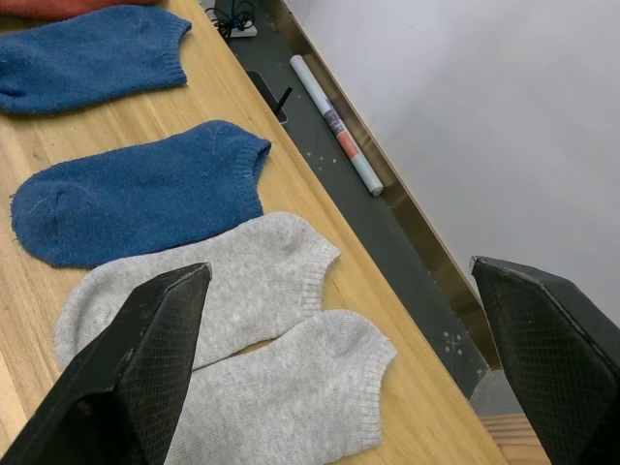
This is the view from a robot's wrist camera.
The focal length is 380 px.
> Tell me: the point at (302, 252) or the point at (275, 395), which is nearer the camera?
The point at (275, 395), I think.
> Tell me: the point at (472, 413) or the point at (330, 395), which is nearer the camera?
The point at (330, 395), I think.
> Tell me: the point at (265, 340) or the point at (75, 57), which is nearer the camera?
The point at (265, 340), I think.
